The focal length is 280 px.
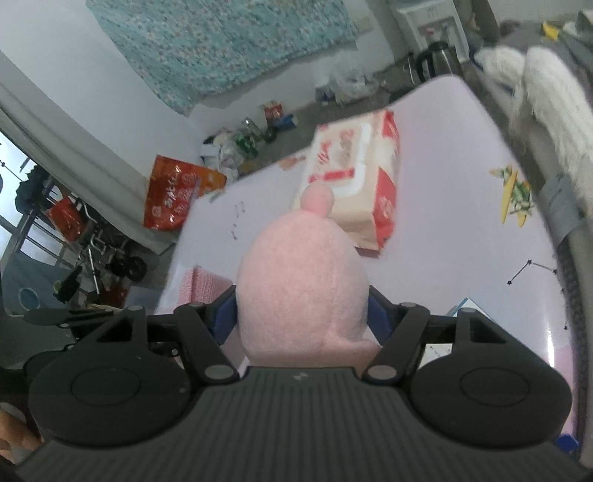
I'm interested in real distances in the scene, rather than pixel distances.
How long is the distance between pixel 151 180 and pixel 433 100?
1.330m

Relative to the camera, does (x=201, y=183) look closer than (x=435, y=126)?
No

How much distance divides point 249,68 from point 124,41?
809 millimetres

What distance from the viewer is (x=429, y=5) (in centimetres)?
75.0

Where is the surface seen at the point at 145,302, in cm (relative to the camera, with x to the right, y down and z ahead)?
(-39.5, 19.1, 60.9)

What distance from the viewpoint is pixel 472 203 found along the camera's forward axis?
0.711 ft

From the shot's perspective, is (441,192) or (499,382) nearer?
(499,382)

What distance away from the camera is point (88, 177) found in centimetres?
113.3

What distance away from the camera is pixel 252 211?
1.397 ft

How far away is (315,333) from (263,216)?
309mm

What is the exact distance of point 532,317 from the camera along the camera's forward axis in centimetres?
14.2

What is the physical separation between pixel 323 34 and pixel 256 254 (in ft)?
4.583

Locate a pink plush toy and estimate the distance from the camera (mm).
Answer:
(302, 289), 106 mm

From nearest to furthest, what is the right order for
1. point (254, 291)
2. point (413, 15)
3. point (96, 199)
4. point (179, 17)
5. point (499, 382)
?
point (499, 382) < point (254, 291) < point (413, 15) < point (179, 17) < point (96, 199)

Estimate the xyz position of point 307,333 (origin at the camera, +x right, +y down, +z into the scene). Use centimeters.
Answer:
(0.3, 4.1, 10.4)

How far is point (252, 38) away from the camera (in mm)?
1158

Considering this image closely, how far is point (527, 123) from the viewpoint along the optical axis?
0.176 metres

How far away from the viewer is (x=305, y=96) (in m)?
1.460
